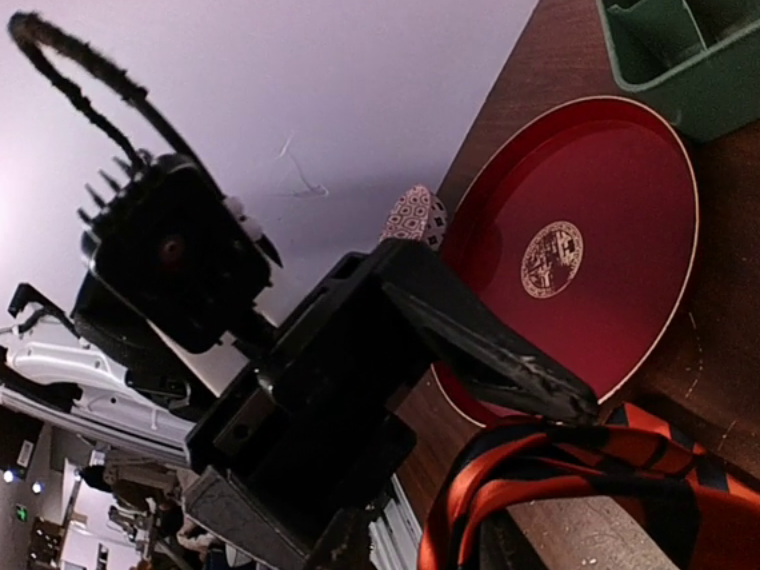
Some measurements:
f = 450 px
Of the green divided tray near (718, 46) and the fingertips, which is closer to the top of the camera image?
The green divided tray near (718, 46) is closer to the top edge than the fingertips.
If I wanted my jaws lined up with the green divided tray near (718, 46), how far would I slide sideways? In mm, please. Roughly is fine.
The side offset from the fingertips to the green divided tray works out to 169 mm to the right.
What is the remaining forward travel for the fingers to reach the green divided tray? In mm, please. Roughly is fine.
Projected onto the approach axis, the distance from the fingertips to the green divided tray comes to 165 mm.
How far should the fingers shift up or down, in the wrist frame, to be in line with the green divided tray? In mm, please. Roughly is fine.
Seen from the wrist camera, the green divided tray sits off the gripper axis vertically, at 134 mm up.
